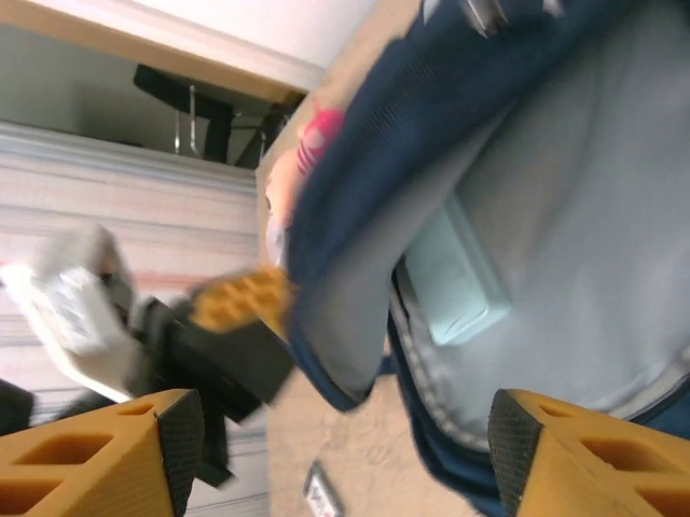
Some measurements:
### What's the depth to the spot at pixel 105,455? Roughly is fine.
About 65 mm

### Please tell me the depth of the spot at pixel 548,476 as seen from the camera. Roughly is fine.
About 69 mm

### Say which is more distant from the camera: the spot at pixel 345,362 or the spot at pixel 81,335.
The spot at pixel 345,362

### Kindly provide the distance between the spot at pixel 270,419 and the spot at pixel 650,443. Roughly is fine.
About 775 mm

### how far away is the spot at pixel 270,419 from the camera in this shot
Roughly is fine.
About 770 mm

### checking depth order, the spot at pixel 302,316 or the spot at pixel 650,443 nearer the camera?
The spot at pixel 650,443

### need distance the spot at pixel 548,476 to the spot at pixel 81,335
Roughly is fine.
About 164 mm

